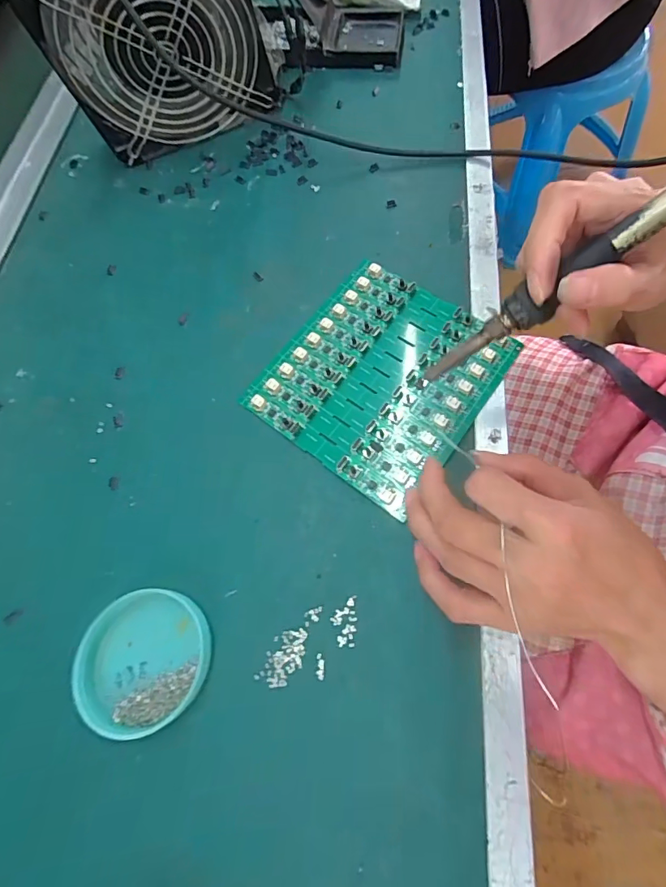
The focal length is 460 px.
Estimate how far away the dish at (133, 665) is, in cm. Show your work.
Endpoints: (141, 589), (141, 739)
Physical size ≈ 7.8 cm
Size in pixels = 739 − 589 = 150 px
Depth = focal length × physical size ÷ size in pixels = 460 × 7.8 ÷ 150 = 23.9 cm
